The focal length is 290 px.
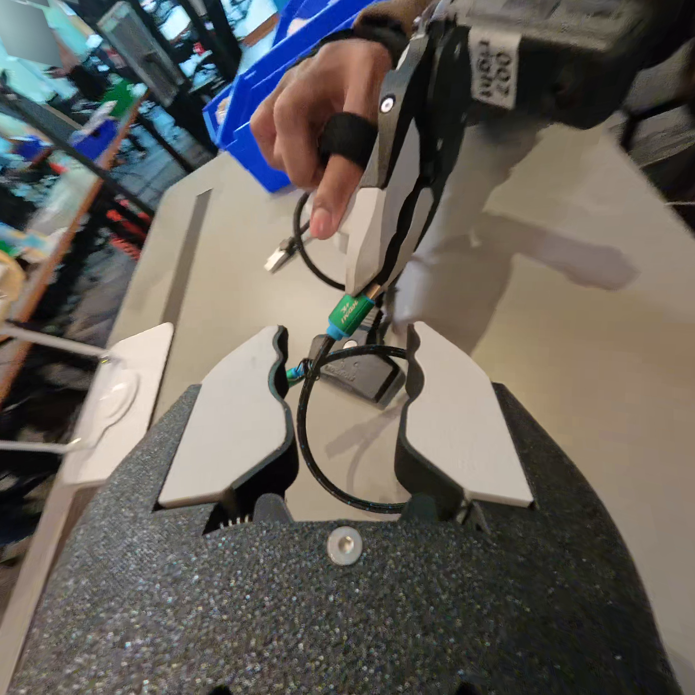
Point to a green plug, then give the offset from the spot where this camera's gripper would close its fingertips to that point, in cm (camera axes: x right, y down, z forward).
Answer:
(348, 314), offset (0.1, -1.0, 2.7)

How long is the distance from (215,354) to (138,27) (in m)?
1.930

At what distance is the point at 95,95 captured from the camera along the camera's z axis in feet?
12.457

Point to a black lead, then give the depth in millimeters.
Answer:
(276, 259), 404 millimeters

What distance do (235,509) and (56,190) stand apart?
120.68 inches

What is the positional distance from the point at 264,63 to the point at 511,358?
24.53 inches

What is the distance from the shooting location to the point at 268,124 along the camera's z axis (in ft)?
0.596

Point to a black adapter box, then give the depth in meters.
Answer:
(361, 376), 0.260 meters

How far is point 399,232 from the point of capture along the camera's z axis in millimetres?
185

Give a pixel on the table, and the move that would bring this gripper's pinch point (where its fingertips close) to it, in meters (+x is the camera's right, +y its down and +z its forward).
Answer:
[564, 376], offset (0.157, 0.031, 0.066)

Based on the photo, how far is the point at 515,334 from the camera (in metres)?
0.236

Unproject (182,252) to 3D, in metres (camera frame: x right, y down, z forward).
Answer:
(-0.316, -0.183, 0.558)

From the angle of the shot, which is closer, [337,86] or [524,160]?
[337,86]

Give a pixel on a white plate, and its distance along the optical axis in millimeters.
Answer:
[124, 395], 426 millimeters

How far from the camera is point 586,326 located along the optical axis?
0.708 feet

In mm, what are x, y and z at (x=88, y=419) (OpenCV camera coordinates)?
(-398, 111, 449)

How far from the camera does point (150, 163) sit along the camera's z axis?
13.334ft

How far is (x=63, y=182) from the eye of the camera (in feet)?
6.749

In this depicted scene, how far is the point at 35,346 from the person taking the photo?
146.3 centimetres

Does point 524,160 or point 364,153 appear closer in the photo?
point 364,153

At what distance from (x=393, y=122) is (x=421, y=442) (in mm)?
145
